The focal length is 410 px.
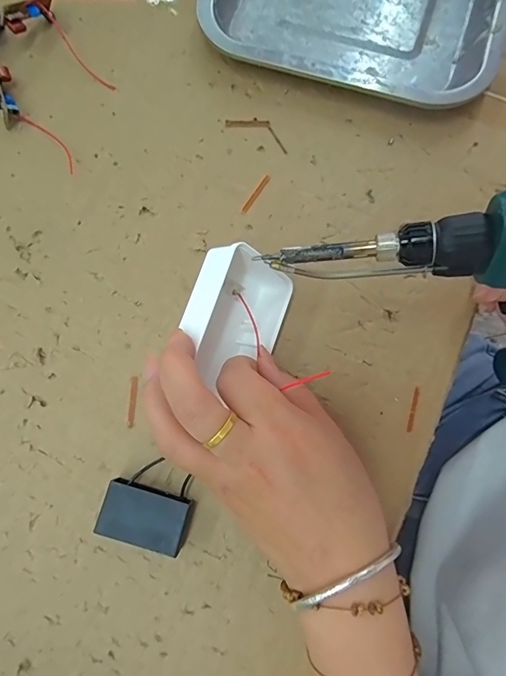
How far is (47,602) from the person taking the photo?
0.225 metres

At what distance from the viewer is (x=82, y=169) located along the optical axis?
281mm

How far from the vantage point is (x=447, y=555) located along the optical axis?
0.275 meters

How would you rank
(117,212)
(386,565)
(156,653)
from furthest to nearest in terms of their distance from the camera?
(117,212) → (156,653) → (386,565)

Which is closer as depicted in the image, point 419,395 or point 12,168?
point 419,395

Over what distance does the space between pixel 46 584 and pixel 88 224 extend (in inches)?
8.72

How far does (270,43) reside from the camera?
11.88 inches

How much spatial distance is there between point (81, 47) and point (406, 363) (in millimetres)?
325

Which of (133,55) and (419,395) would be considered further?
(133,55)

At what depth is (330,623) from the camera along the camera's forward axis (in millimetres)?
190

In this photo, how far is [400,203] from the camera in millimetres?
278

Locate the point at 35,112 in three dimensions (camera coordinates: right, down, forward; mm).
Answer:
(-157, -163, 289)

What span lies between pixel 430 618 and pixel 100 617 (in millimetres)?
211

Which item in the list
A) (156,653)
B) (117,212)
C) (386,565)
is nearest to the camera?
(386,565)

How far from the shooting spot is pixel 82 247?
26.9 centimetres

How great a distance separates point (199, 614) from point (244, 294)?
0.183 metres

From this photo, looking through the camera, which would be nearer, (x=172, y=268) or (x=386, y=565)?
(x=386, y=565)

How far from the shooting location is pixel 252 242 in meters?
0.272

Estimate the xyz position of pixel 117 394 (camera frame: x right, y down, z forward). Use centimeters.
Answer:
(-8.5, 3.5, 25.0)

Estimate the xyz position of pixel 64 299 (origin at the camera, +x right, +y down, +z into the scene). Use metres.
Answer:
(-0.124, -0.025, 0.262)

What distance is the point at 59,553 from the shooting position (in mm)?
231

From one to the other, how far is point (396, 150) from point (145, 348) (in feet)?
0.713

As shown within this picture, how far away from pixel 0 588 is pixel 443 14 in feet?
1.590
